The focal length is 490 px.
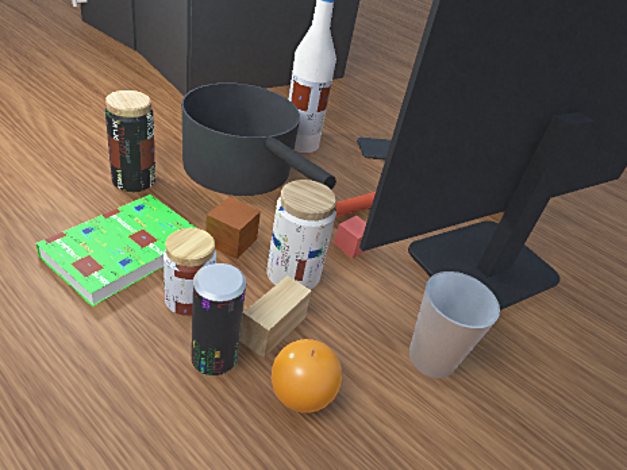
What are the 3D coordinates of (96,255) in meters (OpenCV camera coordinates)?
(-0.282, 0.027, 0.652)

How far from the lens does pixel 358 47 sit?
1.55 m

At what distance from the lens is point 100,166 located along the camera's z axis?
0.84m

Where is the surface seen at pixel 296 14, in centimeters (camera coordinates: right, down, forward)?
(-3.9, -50.6, 111.8)

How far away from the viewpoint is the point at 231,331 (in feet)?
1.74

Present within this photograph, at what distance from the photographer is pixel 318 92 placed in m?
0.91

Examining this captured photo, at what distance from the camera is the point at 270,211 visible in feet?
2.71

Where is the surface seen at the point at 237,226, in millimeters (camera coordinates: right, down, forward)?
(-107, -13, 696)

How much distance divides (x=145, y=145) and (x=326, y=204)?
1.050ft

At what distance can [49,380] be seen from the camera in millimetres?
539

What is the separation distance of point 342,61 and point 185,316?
2.954ft

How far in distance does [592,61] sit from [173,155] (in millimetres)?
677

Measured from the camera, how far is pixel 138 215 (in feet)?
2.38

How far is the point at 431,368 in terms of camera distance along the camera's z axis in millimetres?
609

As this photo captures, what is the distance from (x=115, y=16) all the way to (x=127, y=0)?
0.08m

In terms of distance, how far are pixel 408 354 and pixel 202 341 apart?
10.62 inches

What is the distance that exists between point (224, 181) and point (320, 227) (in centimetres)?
27.0

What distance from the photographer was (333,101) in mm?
1201
